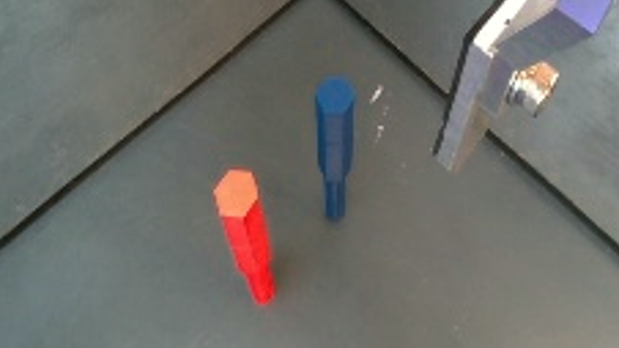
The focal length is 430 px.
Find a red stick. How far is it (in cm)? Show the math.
Position in the image: (247, 234)
Endpoints: (227, 241), (267, 231)
Span in the image = √((267 − 227)² + (241 − 231)²) = 41 px
Physical span ≈ 2.2 cm
Distance = focal length × physical span ÷ span in the image = 430 × 2.2 ÷ 41 = 23.1 cm
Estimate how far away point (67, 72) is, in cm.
32.3
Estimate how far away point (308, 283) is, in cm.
29.9
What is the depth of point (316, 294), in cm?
29.6
